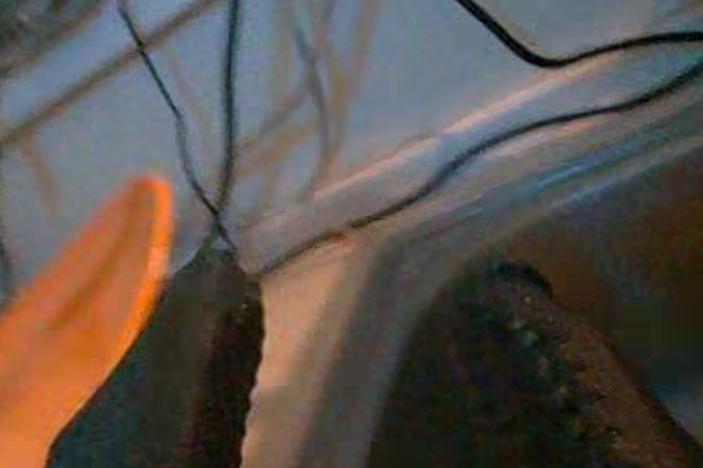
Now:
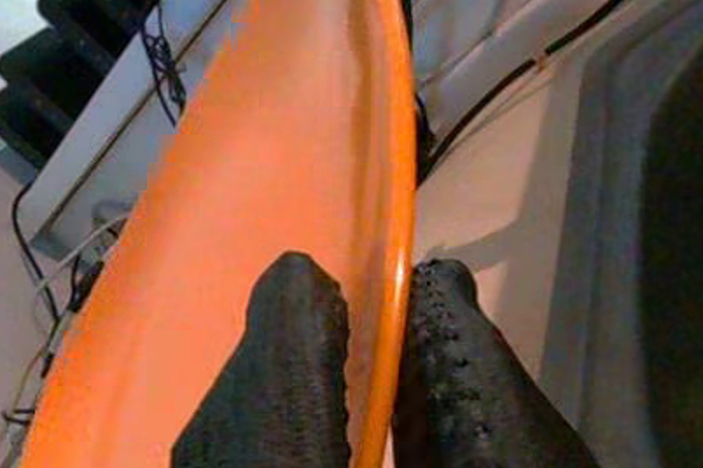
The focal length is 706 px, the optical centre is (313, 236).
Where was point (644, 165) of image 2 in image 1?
[397, 360]
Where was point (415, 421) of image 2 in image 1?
on the gripper
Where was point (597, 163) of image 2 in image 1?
[360, 348]
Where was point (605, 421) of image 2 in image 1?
out of view
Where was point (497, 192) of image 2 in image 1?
[273, 353]
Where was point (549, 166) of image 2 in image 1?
[323, 339]
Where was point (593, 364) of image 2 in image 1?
out of view
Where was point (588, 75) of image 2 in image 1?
[377, 260]
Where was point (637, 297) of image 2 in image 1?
out of view
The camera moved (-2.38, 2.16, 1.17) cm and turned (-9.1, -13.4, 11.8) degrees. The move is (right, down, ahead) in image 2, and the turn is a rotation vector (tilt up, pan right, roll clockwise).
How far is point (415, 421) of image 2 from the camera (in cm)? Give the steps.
Same point in image 1: it moves with the camera, so can't triangulate
Depth by eye ≈ 7.4 cm
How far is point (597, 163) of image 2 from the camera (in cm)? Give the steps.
Same point in image 1: (360, 348)
Lens distortion: small
Without the rotation = (360, 348) rotated by (9.1, 13.4, -11.8) degrees = (541, 208)
Disparity in x = 541 − 597 = -56 px
Pixels from centre = 541 − 313 = 228 px
Depth = (focal length × move right − pixels from centre × move ahead) / disparity = (706 × (-2.38) − 228 × 1.17) / (-56) = (-1680.28 − 266.76) / (-56) = -1947.04 / (-56) = 34.8 cm
